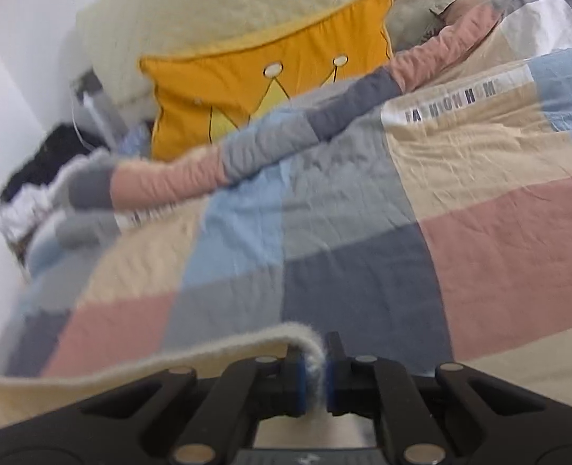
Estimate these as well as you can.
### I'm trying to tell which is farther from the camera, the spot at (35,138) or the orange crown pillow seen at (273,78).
spot at (35,138)

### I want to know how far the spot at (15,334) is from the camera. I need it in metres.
0.649

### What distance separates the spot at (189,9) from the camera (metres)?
0.950

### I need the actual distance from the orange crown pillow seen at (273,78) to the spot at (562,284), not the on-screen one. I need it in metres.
0.744

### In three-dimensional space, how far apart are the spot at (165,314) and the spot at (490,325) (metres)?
0.406

